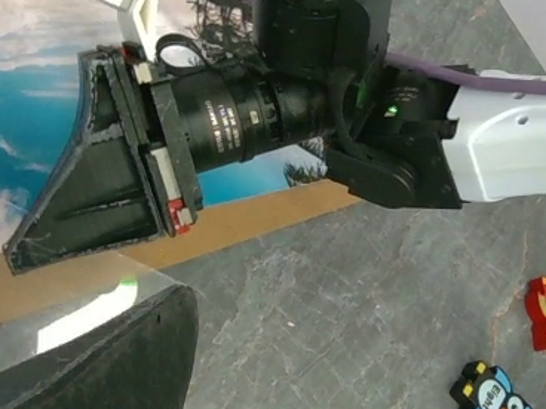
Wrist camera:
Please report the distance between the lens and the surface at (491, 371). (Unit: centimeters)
51.3
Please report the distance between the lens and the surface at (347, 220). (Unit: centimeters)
53.0
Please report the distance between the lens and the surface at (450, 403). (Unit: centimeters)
50.8
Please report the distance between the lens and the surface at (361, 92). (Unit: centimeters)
33.9
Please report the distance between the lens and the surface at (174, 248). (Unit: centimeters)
45.8
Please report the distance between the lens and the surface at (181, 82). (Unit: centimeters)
35.7
